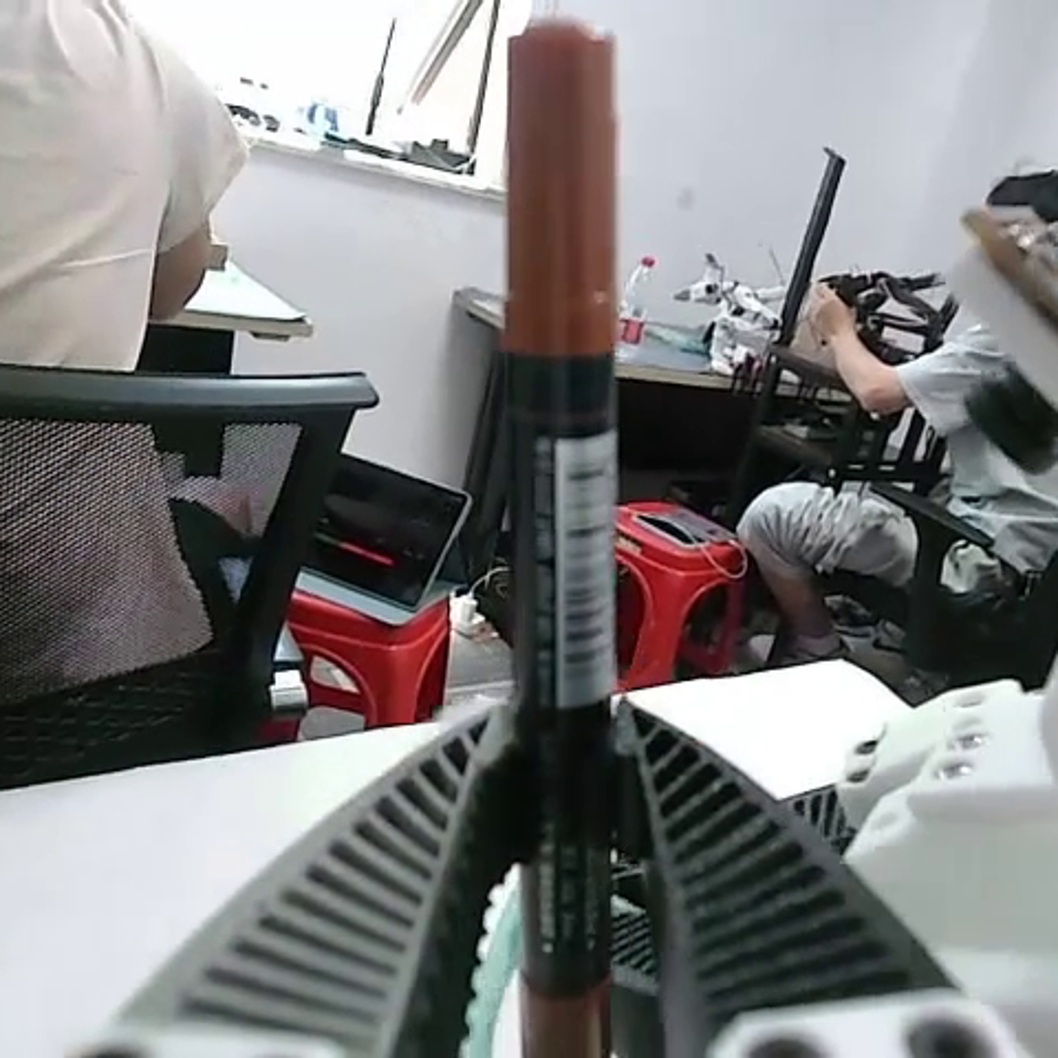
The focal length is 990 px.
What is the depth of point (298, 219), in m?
2.145
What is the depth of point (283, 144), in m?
2.103
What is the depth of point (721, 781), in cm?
11.2
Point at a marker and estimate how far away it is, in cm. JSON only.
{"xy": [560, 318], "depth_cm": 10.1}
